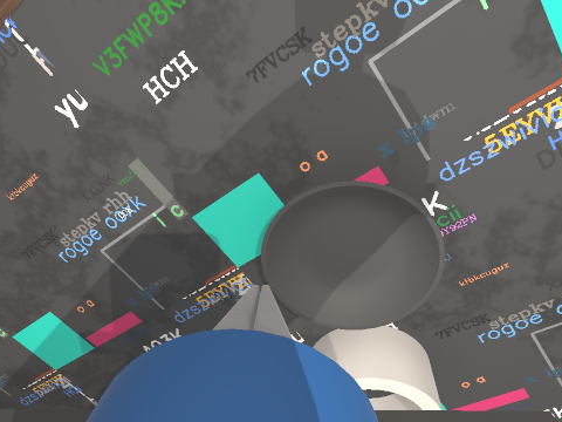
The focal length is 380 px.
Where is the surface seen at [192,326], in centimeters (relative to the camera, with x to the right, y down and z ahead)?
(-7.2, 9.4, 31.2)

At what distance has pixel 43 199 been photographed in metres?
0.27

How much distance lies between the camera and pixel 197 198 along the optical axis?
0.25 m

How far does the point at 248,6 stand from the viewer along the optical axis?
19.5cm

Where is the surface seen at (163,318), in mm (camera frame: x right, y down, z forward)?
(-96, 87, 312)

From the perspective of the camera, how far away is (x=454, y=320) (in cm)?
27.5

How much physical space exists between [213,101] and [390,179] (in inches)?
4.54

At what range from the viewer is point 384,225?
9.48 inches

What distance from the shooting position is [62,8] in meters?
0.21

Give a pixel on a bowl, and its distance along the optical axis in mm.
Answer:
(353, 254), 254 mm

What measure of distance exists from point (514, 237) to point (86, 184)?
28.3 centimetres

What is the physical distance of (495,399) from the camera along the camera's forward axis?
0.31m

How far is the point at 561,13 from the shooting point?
17.9 cm

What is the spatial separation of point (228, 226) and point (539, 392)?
0.28m

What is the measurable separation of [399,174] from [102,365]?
0.31m
